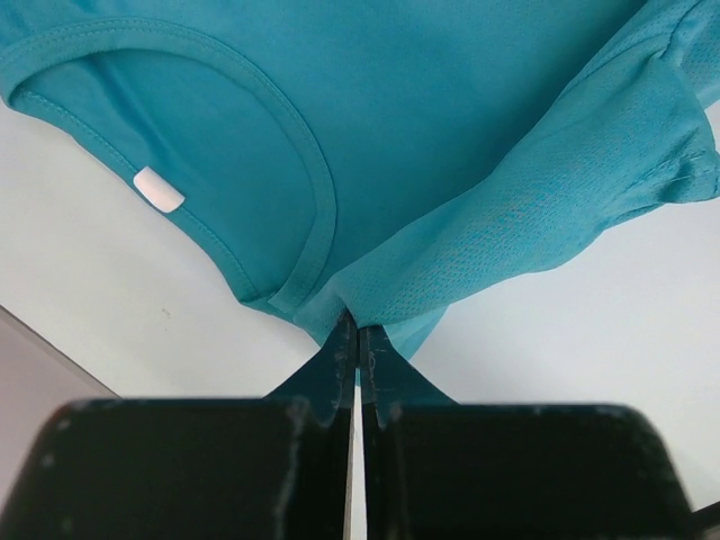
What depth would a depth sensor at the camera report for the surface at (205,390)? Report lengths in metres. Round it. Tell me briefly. Around 0.32 metres.
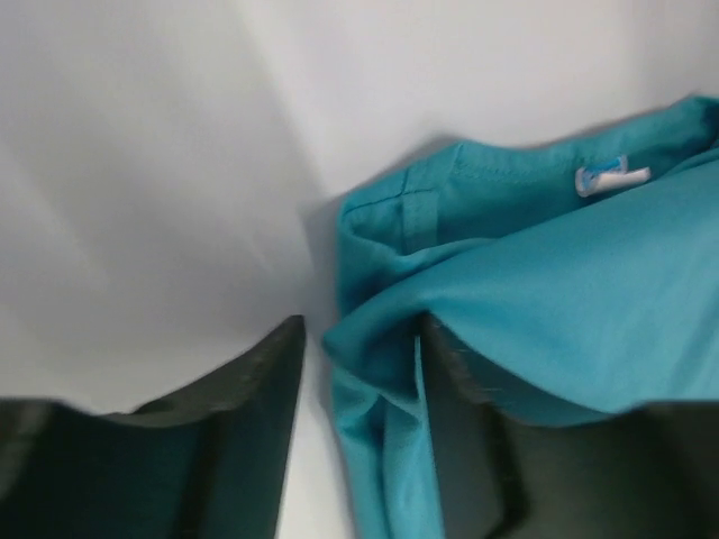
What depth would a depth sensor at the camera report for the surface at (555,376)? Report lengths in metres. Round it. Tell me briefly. Around 0.19 metres.
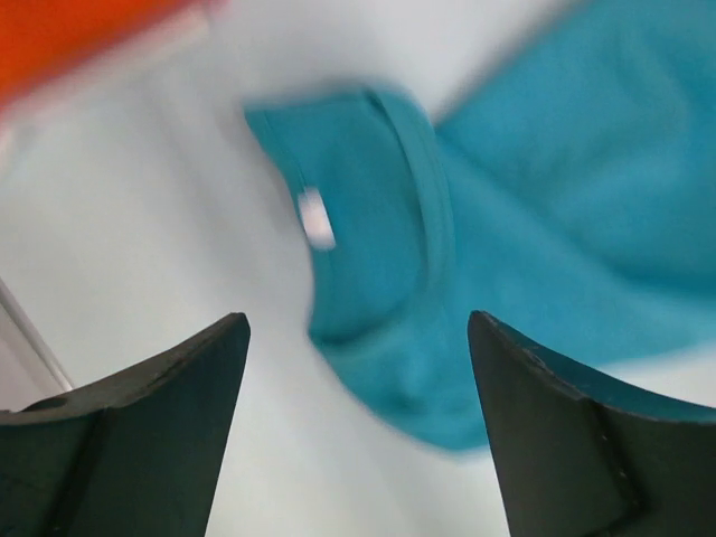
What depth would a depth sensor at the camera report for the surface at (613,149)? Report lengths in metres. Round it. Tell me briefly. Around 0.23 metres.
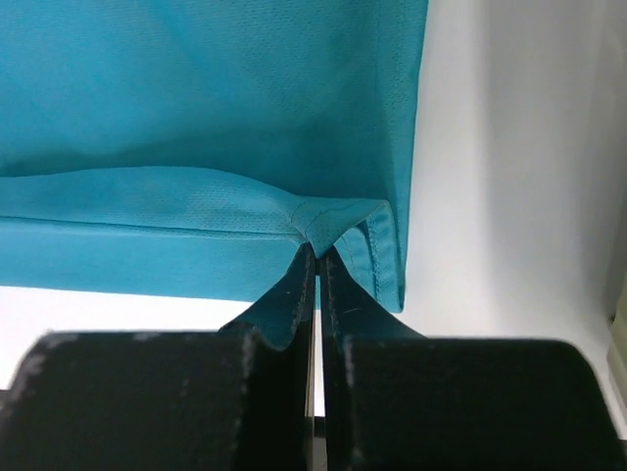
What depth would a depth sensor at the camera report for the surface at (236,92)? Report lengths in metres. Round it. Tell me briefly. Around 0.17 metres.
